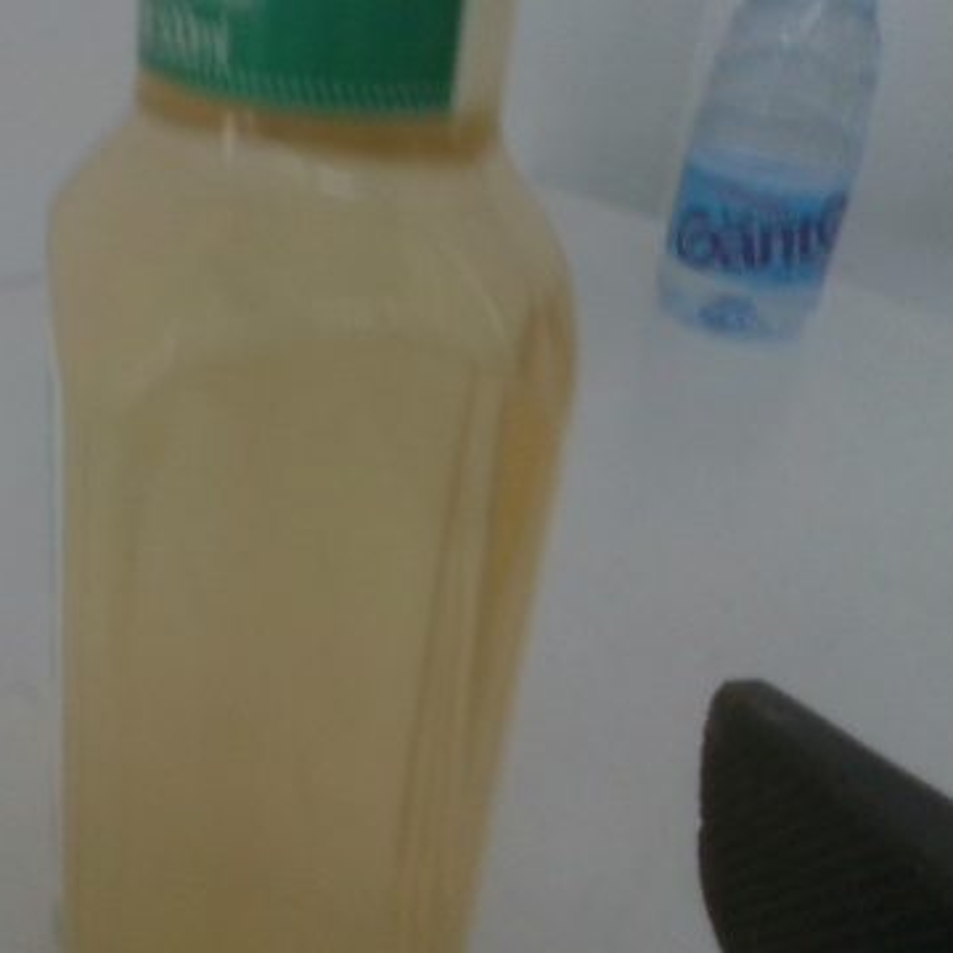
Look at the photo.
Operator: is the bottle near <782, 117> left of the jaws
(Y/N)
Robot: N
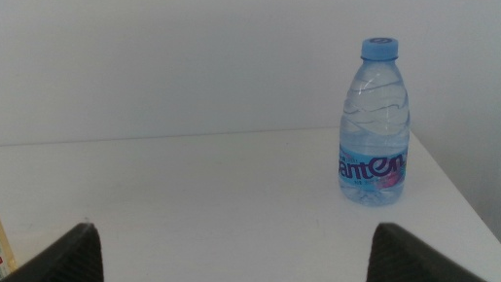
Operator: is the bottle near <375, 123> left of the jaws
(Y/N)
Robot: N
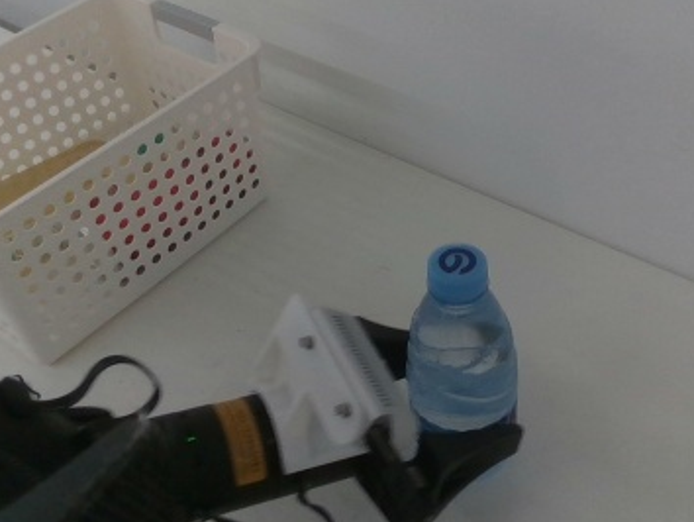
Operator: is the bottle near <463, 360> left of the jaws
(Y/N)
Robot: N
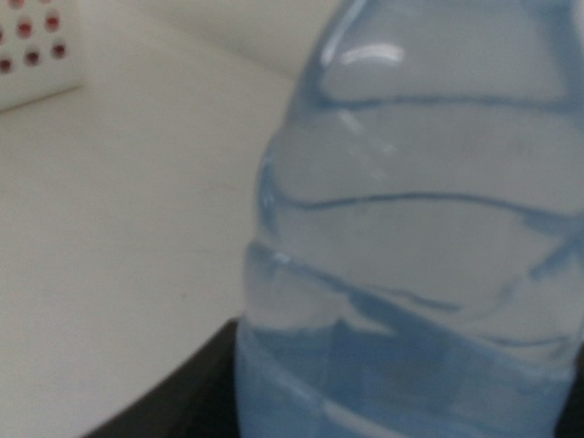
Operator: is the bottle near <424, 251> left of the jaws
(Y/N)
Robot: N
